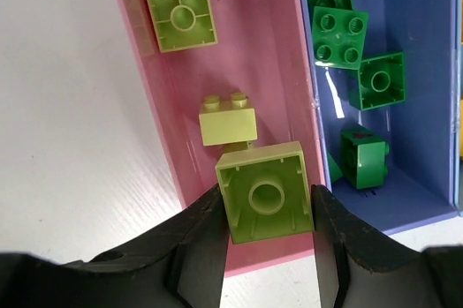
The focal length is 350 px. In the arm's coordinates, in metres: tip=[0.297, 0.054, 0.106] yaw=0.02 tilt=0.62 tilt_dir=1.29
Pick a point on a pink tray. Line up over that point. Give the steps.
Pink tray: pixel (258, 58)
Where the gripper would land: (269, 191)
Error right in the picture ≈ 0.009 m (measured in the arm's xy plane; from this camera angle, the point appears left of the landing spot)
Error up in the picture ≈ 0.053 m
Picture right, in the arm's axes = (cos(yaw), sin(yaw)) = (cos(0.02), sin(0.02)) = (1.000, 0.020)
Picture up, in the arm's axes = (-sin(yaw), cos(yaw)) = (-0.020, 1.000)
Move = error right × picture right + error up × picture up = 0.009 × (1.000, 0.020) + 0.053 × (-0.020, 1.000) = (0.008, 0.053) m
Target = tip + move = (0.297, 0.054) + (0.008, 0.053) = (0.305, 0.107) m
Length of the move = √(0.008² + 0.053²) = 0.054 m
Already lined up (within 0.02 m)? 0.054 ≥ 0.02, so no
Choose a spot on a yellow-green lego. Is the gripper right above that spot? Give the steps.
Yellow-green lego: pixel (226, 122)
Where the gripper would land: (269, 191)
Error right in the picture ≈ -0.015 m
Error up in the picture ≈ 0.019 m
Picture right, in the arm's axes = (cos(yaw), sin(yaw)) = (cos(0.02), sin(0.02)) = (1.000, 0.020)
Picture up, in the arm's axes = (-sin(yaw), cos(yaw)) = (-0.020, 1.000)
Move = error right × picture right + error up × picture up = -0.015 × (1.000, 0.020) + 0.019 × (-0.020, 1.000) = (-0.015, 0.019) m
Target = tip + move = (0.297, 0.054) + (-0.015, 0.019) = (0.282, 0.073) m
Length of the move = √((-0.015)² + 0.019²) = 0.024 m
Lined up (within 0.02 m)? 0.024 ≥ 0.02, so no
